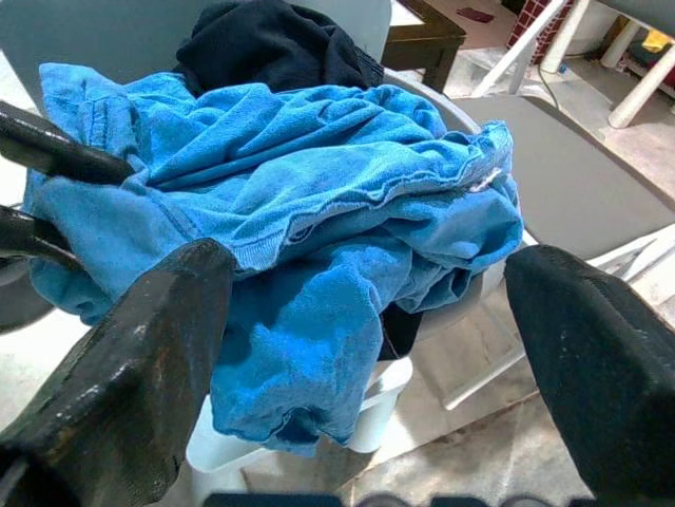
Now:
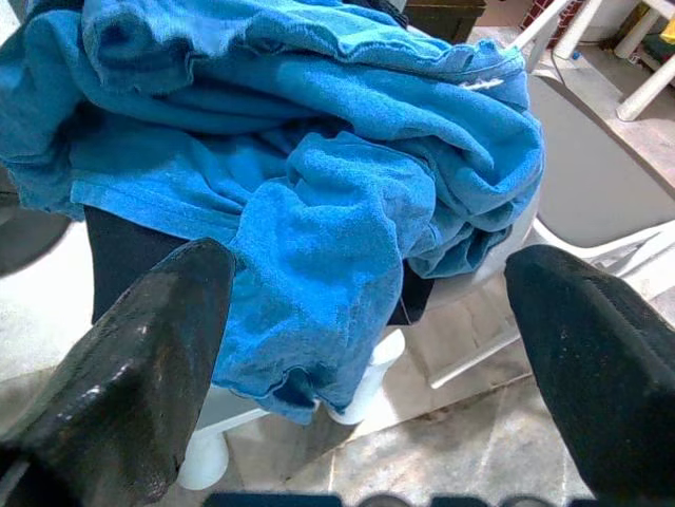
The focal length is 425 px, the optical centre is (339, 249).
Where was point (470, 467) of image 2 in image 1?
[493, 488]
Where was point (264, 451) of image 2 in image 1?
[283, 485]
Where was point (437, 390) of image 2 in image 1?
[452, 411]
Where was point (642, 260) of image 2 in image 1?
[643, 267]
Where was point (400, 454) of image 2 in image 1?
[419, 480]
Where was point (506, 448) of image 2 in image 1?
[528, 466]
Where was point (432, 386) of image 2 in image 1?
[447, 407]
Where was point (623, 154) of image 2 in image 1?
[613, 165]
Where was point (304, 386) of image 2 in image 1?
[307, 422]
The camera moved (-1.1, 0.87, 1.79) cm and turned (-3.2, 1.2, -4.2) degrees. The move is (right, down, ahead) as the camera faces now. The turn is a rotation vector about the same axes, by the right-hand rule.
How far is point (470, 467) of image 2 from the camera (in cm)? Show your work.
Same point in image 1: (493, 488)
Lens distortion: small
Corrected for the turn = (493, 488) rotated by (3.2, -1.2, 4.2) degrees = (462, 466)
Disparity in x = 462 - 470 = -8 px, too small to triangulate
Estimated depth ≈ 76.5 cm
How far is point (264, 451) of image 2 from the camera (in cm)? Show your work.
Same point in image 1: (283, 485)
Lens distortion: small
Corrected for the turn = (283, 485) rotated by (3.2, -1.2, 4.2) degrees = (260, 451)
Disparity in x = 260 - 264 = -4 px, too small to triangulate
Estimated depth ≈ 70.8 cm
